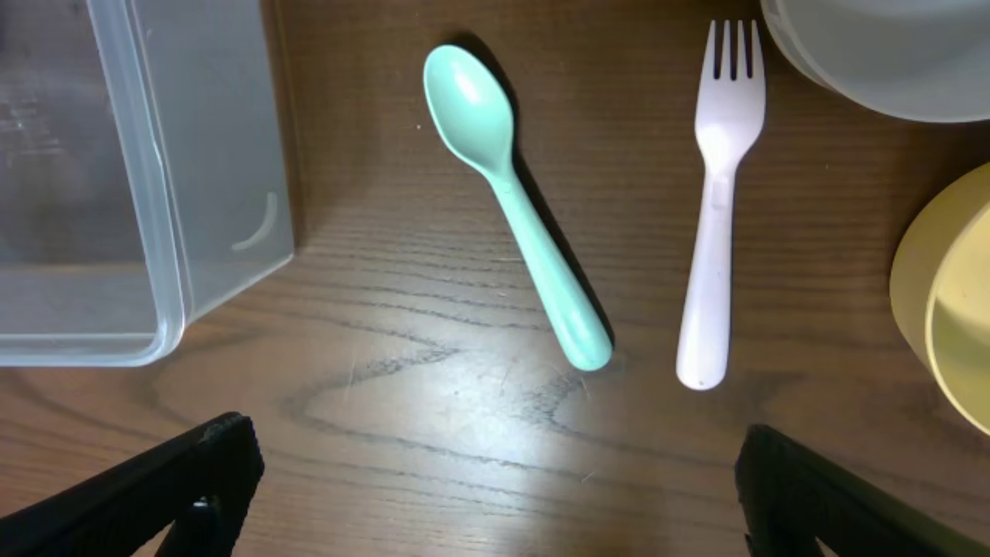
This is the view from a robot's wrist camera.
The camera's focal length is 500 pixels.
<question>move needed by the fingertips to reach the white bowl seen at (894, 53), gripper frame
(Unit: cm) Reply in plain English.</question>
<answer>Move 15.4 cm to the right, 7.0 cm up and 13.8 cm forward.</answer>
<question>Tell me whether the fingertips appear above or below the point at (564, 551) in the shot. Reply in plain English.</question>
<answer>In the shot, the fingertips are above the point at (564, 551).</answer>
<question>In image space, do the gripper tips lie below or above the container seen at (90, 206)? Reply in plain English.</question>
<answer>In the picture, the gripper tips are below the container seen at (90, 206).</answer>
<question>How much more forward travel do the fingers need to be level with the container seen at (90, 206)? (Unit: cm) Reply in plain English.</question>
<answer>The container seen at (90, 206) is 18.5 cm ahead.</answer>
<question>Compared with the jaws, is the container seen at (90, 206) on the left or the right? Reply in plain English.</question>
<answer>Left, I think.</answer>
